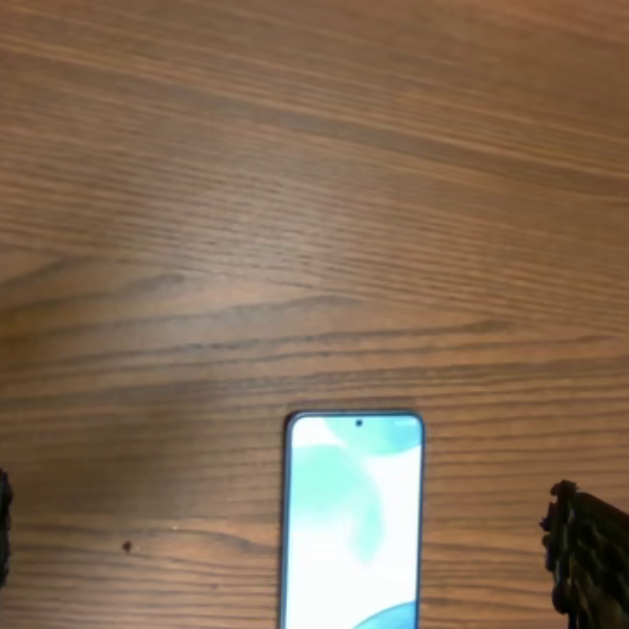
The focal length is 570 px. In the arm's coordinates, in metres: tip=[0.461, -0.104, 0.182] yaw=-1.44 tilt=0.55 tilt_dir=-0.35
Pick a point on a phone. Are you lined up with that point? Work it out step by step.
Phone: pixel (355, 448)
Where the gripper would land: (175, 393)
Offset right in the image ≈ 0.091 m
Offset up in the image ≈ -0.028 m
Image right, in the arm's axes = (cos(yaw), sin(yaw)) = (cos(-1.44), sin(-1.44)) = (0.130, -0.991)
Image up, in the arm's axes = (-sin(yaw), cos(yaw)) = (0.991, 0.130)
Move = offset right × image right + offset up × image up = 0.091 × (0.130, -0.991) + (-0.028) × (0.991, 0.130) = (-0.016, -0.094) m
New position = tip + move = (0.461, -0.104) + (-0.016, -0.094) = (0.445, -0.198) m
Length of the move = √((-0.016)² + (-0.094)²) = 0.095 m
Lined up (within 0.02 m)? 0.095 ≥ 0.02, so no
